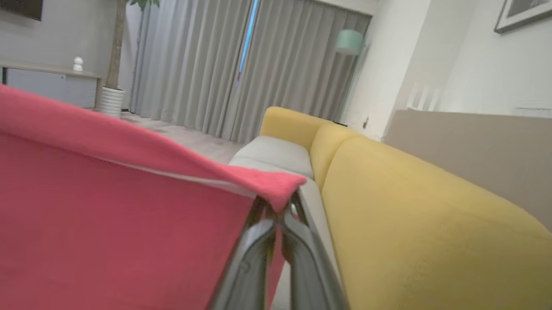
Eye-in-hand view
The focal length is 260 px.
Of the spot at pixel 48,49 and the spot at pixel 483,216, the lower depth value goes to the spot at pixel 483,216.
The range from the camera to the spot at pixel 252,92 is 11.8 feet.
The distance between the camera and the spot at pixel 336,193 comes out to 3.8 feet.
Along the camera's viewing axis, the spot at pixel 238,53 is 11.5 feet out.
